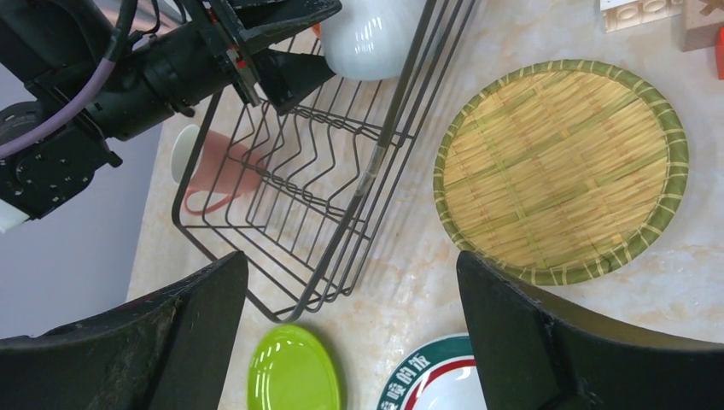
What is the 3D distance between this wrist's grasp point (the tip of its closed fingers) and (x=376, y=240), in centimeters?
24.8

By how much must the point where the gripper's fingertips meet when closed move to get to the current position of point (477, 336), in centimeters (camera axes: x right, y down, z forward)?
(4.3, 2.3, -2.5)

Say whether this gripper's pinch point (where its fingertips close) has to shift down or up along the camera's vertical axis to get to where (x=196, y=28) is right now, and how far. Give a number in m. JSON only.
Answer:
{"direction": "up", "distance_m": 0.149}

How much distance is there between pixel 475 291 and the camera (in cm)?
12.5

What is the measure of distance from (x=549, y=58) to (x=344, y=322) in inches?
12.79

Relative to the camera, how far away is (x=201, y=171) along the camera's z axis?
1.486 ft

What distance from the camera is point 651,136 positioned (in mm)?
250

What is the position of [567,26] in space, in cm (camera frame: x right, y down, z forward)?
(17.7, -15.7, 31.5)

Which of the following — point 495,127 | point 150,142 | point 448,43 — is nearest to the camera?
point 495,127

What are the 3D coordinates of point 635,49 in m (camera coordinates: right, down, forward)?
(0.211, -0.121, 0.281)

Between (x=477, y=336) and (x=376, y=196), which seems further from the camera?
(x=376, y=196)

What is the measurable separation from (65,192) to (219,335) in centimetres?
25.2

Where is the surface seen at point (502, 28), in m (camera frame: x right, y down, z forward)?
(0.134, -0.171, 0.351)

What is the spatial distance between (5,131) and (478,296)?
1.097ft

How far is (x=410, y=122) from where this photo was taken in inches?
15.42

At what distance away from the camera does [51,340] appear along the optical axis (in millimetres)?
63

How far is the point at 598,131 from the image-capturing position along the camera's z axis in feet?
0.902

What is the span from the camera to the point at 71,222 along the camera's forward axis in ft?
2.331

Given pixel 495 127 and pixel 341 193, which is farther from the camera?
pixel 341 193

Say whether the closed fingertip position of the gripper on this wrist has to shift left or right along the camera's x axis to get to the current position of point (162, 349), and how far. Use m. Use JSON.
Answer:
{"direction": "left", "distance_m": 0.041}

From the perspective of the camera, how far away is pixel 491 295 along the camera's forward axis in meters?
0.112

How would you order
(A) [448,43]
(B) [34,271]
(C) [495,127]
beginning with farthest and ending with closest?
(B) [34,271]
(A) [448,43]
(C) [495,127]

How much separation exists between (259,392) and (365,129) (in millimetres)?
341

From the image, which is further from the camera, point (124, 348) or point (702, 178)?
point (702, 178)

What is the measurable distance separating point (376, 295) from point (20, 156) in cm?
31.1

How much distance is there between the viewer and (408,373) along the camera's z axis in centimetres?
31.8

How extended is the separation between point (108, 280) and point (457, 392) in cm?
76.9
